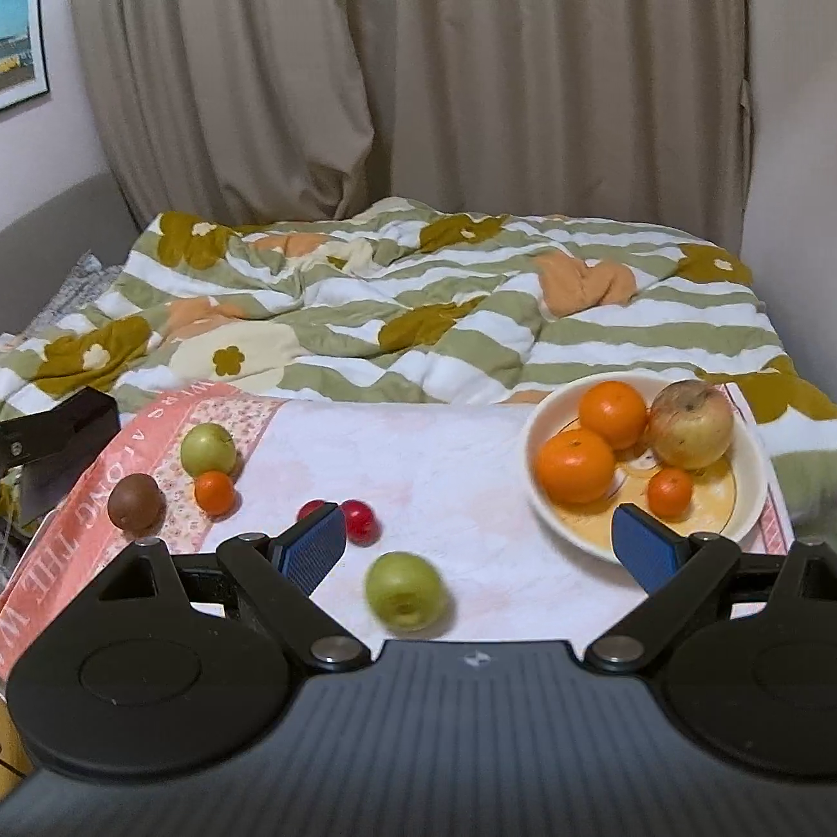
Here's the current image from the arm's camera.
Q1. How wide do my fingers need to spread to hold the tangerine near (573, 466)? Reply in plain English.
A1. 59 mm wide.

Q2. Measure how far the green fruit near (405, 594) and the tangerine near (573, 466) are from each other. Reply in plain English.
A2. It comes to 145 mm.

